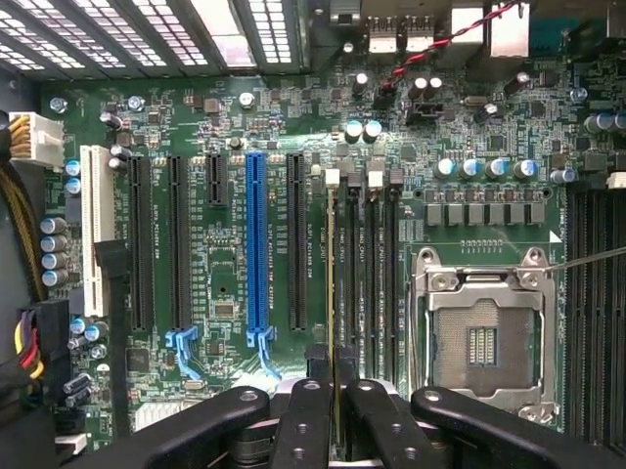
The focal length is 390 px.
(1) What's the range from the camera to point (290,79)? Answer in a sentence.
Solution: Point (290,79) appears at a camera distance of 20.0 cm.
(2) Which lies at a shorter distance from the camera: point (302,39) or point (72,442)? Answer in a sentence.
Solution: Of point (72,442) and point (302,39), the one nearer the lens is point (302,39).
(3) From the camera's point of view, is point (158,411) or point (72,26) farther away? Answer in a sentence.
Solution: Between point (72,26) and point (158,411), the one lying at greater depth is point (158,411).
(4) Distance between point (158,411) and point (615,209) please
Answer in a sentence.
Solution: In the real scene, point (158,411) and point (615,209) are separated by 25.6 cm, point to point.
(5) Would you say point (542,371) lies more than 30 cm from where the camera is? Yes or no?
Solution: no
(6) Find out if point (615,209) is farther than 39 cm from the camera
Yes or no?
Solution: no
